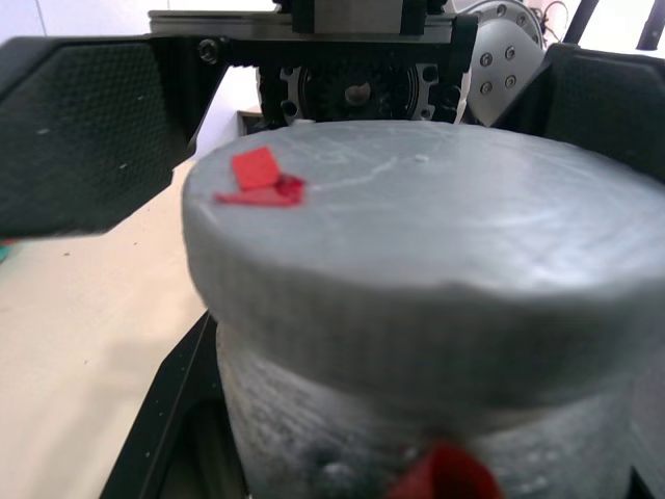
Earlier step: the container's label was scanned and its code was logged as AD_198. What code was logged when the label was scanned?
AD_198
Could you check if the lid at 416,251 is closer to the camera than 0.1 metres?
yes
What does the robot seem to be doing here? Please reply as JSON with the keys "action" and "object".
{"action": "gripping or reaching for", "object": "grey container"}
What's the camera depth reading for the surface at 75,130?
0.067 metres
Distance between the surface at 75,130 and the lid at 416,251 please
0.058 metres
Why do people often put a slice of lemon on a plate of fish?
Its juice adds a fresh, sharp flavour that goes well with fish.
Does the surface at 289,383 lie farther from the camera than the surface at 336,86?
no
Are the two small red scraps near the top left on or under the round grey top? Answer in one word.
On
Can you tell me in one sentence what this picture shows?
A close-up of a grey, round-topped container with red scraps on it, between the black parts of a robotic gripper above a pale surface.
